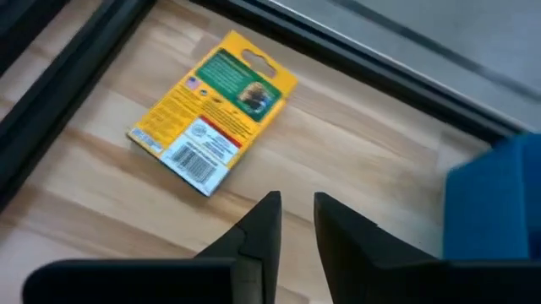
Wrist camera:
Question: I'm curious how long the box at (201, 126) is. Report lengths in inches.
Answer: 4.5 inches.

Question: The box at (201, 126) — how wide is it in reality (inches)?
Answer: 2.8 inches.

